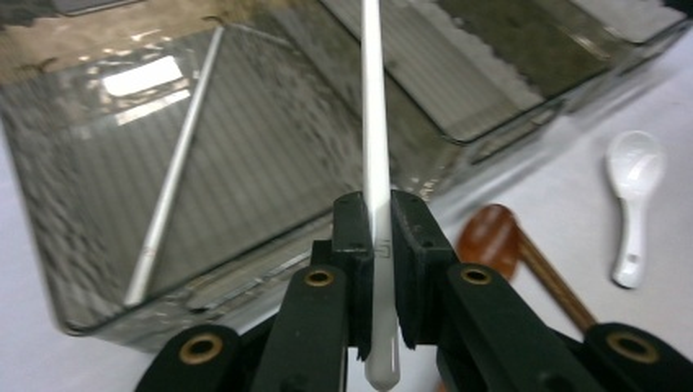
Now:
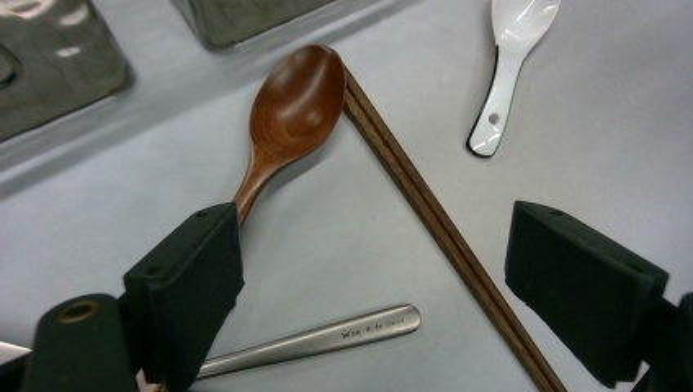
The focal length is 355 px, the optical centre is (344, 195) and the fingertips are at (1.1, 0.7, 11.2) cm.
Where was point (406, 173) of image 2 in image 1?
[571, 303]
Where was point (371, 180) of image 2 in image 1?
[545, 308]
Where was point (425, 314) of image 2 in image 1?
out of view
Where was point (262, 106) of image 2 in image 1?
[464, 252]
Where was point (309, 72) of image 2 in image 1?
[498, 227]
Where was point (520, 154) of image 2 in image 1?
[656, 286]
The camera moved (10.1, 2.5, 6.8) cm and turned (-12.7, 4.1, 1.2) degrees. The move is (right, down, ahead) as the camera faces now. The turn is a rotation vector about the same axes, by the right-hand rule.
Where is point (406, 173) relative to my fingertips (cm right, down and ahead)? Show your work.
Match in image 1: (571, 303)
Lens distortion: small
Without the rotation = (571, 303) rotated by (12.7, -4.1, -1.2) degrees = (530, 214)
Parallax in x = 530 - 406 = 124 px
Pixels from centre = 530 - 344 = 186 px
Depth = (focal length * move right - pixels from centre * move ahead) / parallax = (355 * 10.1 - 186 * 6.8) / 124 = (3585.5 - 1264.8) / 124 = 2320.7 / 124 = 18.7 cm
Right of the camera = (x - centre x) * depth / focal length = (406 - 344) * 18.7 / 355 = 3.3 cm
Down from the camera = (y - centre y) * depth / focal length = (173 - 195) * 18.7 / 355 = -1.2 cm
From the fingertips = (right, down, depth) - fingertips = (3.3, -1.2, 18.7) - (1.1, 0.7, 11.2) = (2.2, -1.9, 7.5) cm
Would closing now pinch that exact spot? no
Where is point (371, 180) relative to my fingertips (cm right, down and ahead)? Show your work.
Match in image 1: (545, 308)
Lens distortion: small
Without the rotation = (545, 308) rotated by (12.7, -4.1, -1.2) degrees = (507, 220)
Parallax in x = 507 - 371 = 136 px
Pixels from centre = 507 - 344 = 163 px
Depth = (focal length * move right - pixels from centre * move ahead) / parallax = (355 * 10.1 - 163 * 6.8) / 136 = (3585.5 - 1108.4) / 136 = 2477.1 / 136 = 18.2 cm
Right of the camera = (x - centre x) * depth / focal length = (371 - 344) * 18.2 / 355 = 1.4 cm
Down from the camera = (y - centre y) * depth / focal length = (180 - 195) * 18.2 / 355 = -0.8 cm
From the fingertips = (right, down, depth) - fingertips = (1.4, -0.8, 18.2) - (1.1, 0.7, 11.2) = (0.3, -1.5, 7.0) cm
Would closing now pinch that exact spot? no
